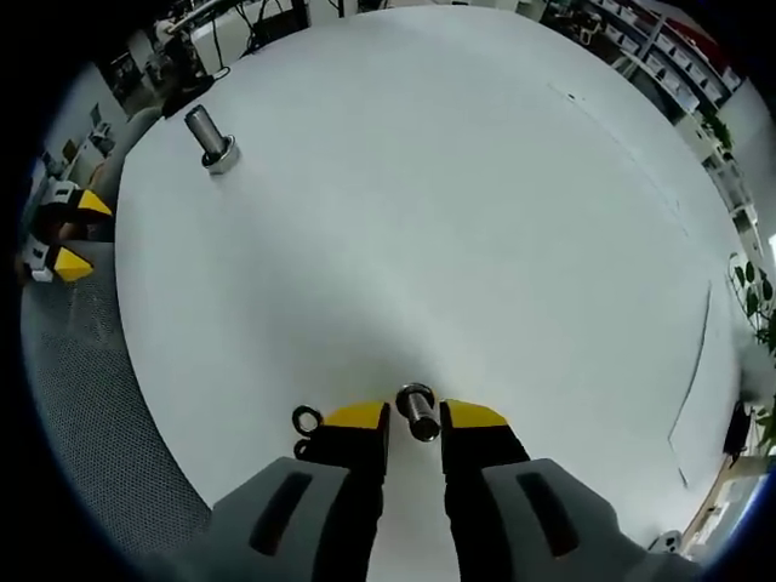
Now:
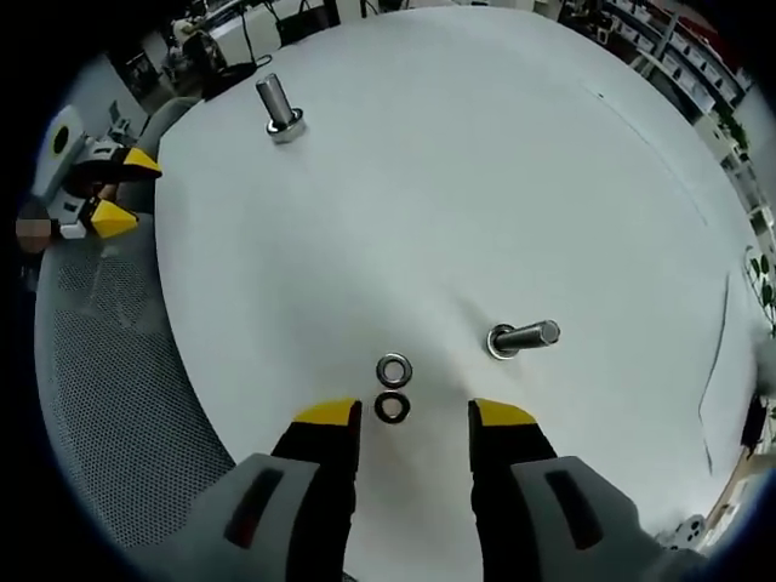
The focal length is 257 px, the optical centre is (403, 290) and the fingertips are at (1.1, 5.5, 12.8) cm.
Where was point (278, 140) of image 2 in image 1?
[213, 171]
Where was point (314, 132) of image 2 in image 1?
[250, 159]
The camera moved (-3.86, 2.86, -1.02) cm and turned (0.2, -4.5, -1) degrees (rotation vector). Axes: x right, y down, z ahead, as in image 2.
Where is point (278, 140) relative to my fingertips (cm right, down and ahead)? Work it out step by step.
Match in image 1: (213, 171)
Lens distortion: large, but it has little effect on this depth
Corrected for the turn = (213, 171) rotated by (-0.2, 4.5, 1) degrees = (245, 175)
Disparity in y = 175 - 140 = 35 px
Pixels from centre = 175 - 290 = -115 px
Depth = (focal length × move down - pixels from centre × move ahead) / disparity = (257 × 2.86 - (-115) × (-1.02)) / 35 = (735.02 - 117.3) / 35 = 617.72 / 35 = 17.6 cm
Right of the camera ≈ -10.9 cm
Down from the camera ≈ -13.1 cm
Offset = (right, down, depth) - fingertips = (-10.9, -13.1, 17.6) - (1.1, 5.5, 12.8) = (-12.0, -18.6, 4.8) cm
If I closed now, would that point be between the fingertips? no
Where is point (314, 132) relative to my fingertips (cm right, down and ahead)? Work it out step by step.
Match in image 1: (250, 159)
Lens distortion: too large to triangulate
Depth by eye ≈ 19.0 cm
Right of the camera ≈ -8.0 cm
Down from the camera ≈ -14.3 cm
Offset = (right, down, depth) - fingertips = (-8.0, -14.3, 19.0) - (1.1, 5.5, 12.8) = (-9.1, -19.8, 6.2) cm
If I closed now, would that point be between the fingertips? no
